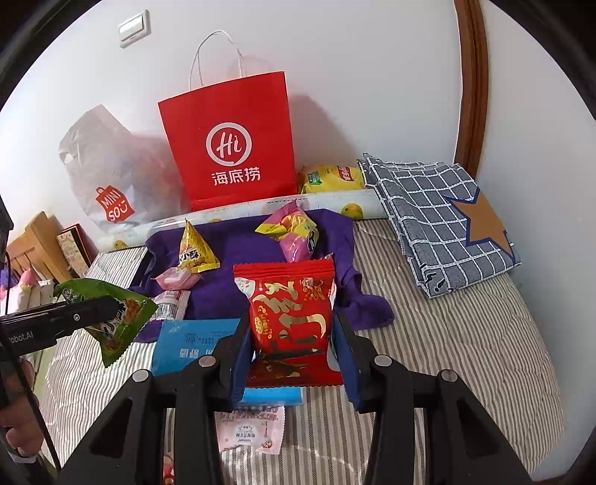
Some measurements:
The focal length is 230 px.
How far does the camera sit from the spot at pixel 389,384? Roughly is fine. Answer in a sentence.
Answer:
That's 0.06 meters.
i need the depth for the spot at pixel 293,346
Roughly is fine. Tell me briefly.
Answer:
0.10 meters or so.
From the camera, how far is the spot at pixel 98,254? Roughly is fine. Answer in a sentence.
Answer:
The depth is 0.43 meters.
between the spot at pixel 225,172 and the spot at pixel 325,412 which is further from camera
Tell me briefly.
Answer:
The spot at pixel 225,172, I'd say.
